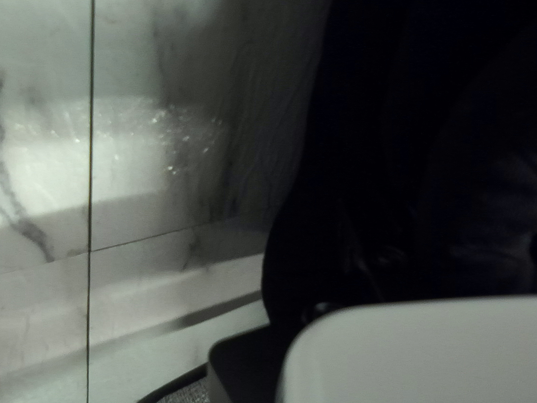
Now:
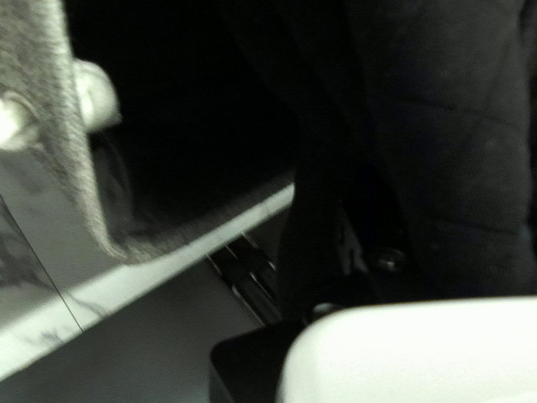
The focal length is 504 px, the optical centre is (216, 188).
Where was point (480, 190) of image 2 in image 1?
on the gripper
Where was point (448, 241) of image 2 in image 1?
on the gripper
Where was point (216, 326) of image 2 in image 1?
out of view
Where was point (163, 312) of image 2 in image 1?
out of view
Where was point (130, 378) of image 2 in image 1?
out of view
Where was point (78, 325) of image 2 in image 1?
out of view
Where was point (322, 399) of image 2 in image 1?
on the gripper
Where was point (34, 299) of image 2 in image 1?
out of view
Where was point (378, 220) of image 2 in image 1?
on the gripper
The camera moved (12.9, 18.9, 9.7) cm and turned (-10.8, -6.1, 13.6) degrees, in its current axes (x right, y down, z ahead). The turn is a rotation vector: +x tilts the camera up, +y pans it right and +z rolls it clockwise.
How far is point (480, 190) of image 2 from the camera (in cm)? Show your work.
Same point in image 1: it moves with the camera, so can't triangulate
Depth by eye ≈ 9.3 cm
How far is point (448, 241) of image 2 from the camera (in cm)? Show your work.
Same point in image 1: it moves with the camera, so can't triangulate
Depth by eye ≈ 9.8 cm
